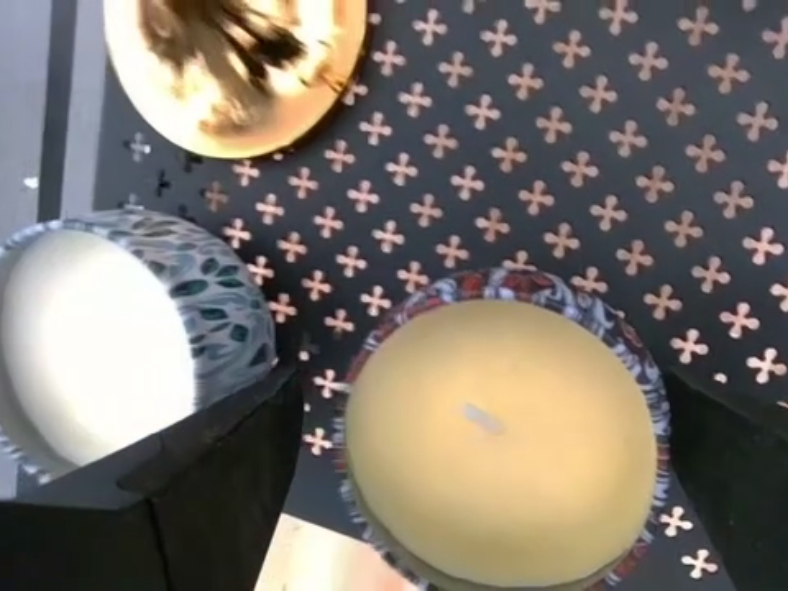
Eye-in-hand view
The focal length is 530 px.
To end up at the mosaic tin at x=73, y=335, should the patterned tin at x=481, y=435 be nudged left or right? Left.
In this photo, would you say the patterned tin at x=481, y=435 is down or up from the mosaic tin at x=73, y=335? Down.
